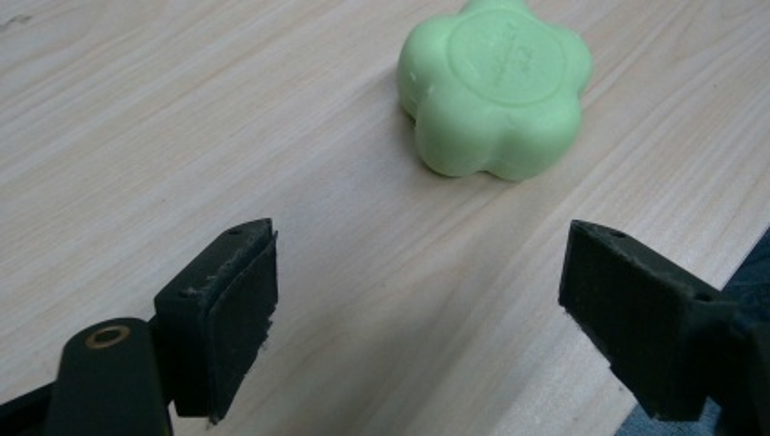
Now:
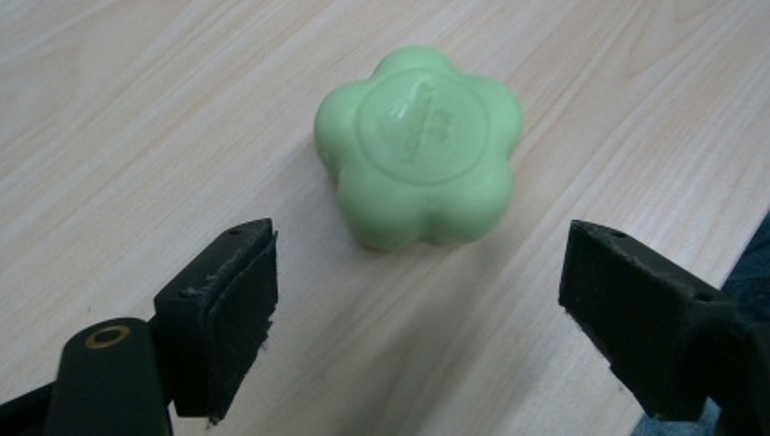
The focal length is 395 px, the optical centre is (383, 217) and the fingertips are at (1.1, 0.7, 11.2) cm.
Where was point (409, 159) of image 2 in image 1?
[495, 82]
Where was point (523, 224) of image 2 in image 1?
[574, 174]
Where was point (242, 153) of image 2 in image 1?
[318, 81]
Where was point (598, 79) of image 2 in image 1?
[648, 58]
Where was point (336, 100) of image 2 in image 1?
[427, 29]
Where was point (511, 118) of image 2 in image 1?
[584, 64]
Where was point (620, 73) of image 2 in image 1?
[667, 56]
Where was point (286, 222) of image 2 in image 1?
[356, 144]
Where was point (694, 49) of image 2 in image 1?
[736, 44]
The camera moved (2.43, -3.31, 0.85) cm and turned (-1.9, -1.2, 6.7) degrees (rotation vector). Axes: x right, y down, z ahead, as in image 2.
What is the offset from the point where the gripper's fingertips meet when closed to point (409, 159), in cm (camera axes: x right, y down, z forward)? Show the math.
In image 1: (495, 82)
Lens distortion: small
Corrected for the turn = (495, 82) rotated by (1.9, 1.2, -6.7) degrees = (488, 53)
Shift in y = 53 - 159 = -106 px
Pixels from centre = 53 - 217 = -164 px
Depth = (focal length * move down - pixels from centre * move ahead) / shift = (395 * (-3.31) - (-164) * 0.85) / (-106) = (-1307.45 - (-139.4)) / (-106) = -1168.05 / (-106) = 11.0 cm
Right of the camera = (x - centre x) * depth / focal length = (409 - 383) * 11.0 / 395 = 0.7 cm
Down from the camera = (y - centre y) * depth / focal length = (159 - 217) * 11.0 / 395 = -1.6 cm
Offset = (right, down, depth) - fingertips = (0.7, -1.6, 11.0) - (1.1, 0.7, 11.2) = (-0.4, -2.3, -0.2) cm
Between the fingers? no
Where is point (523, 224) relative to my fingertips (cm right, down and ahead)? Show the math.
In image 1: (574, 174)
Lens distortion: small
Corrected for the turn = (574, 174) rotated by (1.9, 1.2, -6.7) degrees = (578, 137)
Shift in y = 137 - 224 = -87 px
Pixels from centre = 137 - 217 = -80 px
Depth = (focal length * move down - pixels from centre * move ahead) / shift = (395 * (-3.31) - (-80) * 0.85) / (-87) = (-1307.45 - (-68)) / (-87) = -1239.45 / (-87) = 14.2 cm
Right of the camera = (x - centre x) * depth / focal length = (523 - 383) * 14.2 / 395 = 5.0 cm
Down from the camera = (y - centre y) * depth / focal length = (224 - 217) * 14.2 / 395 = 0.3 cm
Offset = (right, down, depth) - fingertips = (5.0, 0.3, 14.2) - (1.1, 0.7, 11.2) = (3.9, -0.4, 3.0) cm
Between the fingers? no
